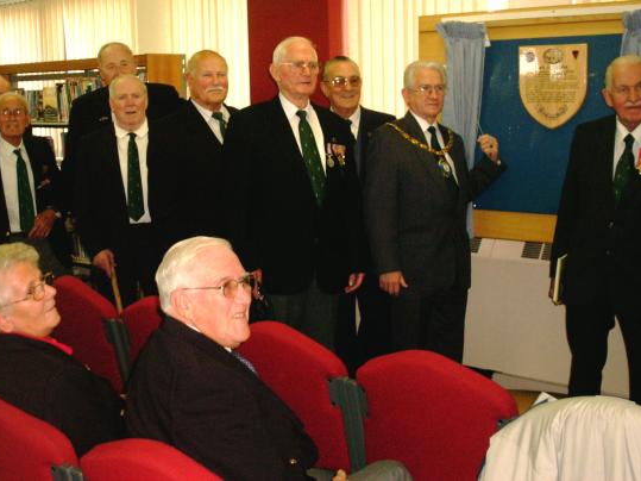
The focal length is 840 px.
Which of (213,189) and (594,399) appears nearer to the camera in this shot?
(594,399)

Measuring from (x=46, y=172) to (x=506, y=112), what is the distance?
2760 millimetres

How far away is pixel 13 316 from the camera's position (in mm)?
2452

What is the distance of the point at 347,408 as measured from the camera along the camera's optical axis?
2314 millimetres

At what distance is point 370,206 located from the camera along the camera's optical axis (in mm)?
3769

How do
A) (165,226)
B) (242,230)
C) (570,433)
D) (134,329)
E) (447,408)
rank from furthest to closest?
(165,226)
(242,230)
(134,329)
(447,408)
(570,433)

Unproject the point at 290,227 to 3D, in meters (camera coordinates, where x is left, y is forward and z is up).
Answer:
(0.13, 3.62, 0.05)

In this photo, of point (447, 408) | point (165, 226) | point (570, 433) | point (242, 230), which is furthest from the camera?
point (165, 226)

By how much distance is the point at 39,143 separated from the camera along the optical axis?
514cm

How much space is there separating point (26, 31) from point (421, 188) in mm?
7707

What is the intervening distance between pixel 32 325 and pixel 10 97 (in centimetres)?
302

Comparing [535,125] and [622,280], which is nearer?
[622,280]

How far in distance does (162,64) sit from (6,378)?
5248 millimetres

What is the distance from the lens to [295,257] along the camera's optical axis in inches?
143

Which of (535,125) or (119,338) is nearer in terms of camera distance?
(119,338)

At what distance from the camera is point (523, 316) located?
179 inches

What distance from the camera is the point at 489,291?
183 inches

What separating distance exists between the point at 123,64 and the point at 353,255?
234 cm

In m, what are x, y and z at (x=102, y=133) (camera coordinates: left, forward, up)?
(1.13, 4.34, 0.55)

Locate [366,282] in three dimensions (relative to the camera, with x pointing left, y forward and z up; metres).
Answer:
(-0.24, 4.31, -0.22)

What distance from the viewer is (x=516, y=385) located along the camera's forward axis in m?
4.70

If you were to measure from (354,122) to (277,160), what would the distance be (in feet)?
3.38

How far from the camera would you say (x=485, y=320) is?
4.70 meters
